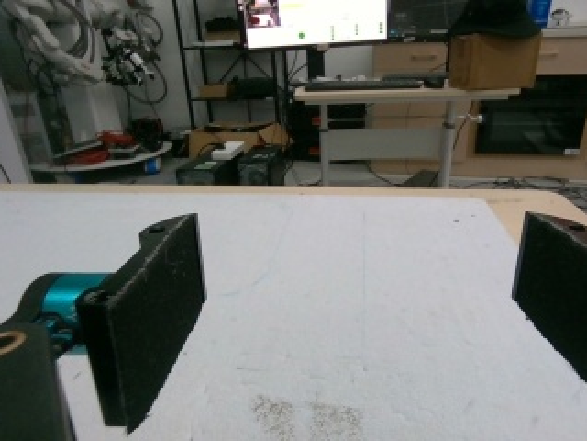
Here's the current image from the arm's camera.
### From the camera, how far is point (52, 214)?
~17.4 inches.

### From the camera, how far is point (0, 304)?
~11.2 inches.

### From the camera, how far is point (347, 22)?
~65.9 inches.

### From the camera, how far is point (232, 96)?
~128.2 inches.

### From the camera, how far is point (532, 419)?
~6.7 inches.

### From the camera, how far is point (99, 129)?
~119.8 inches.

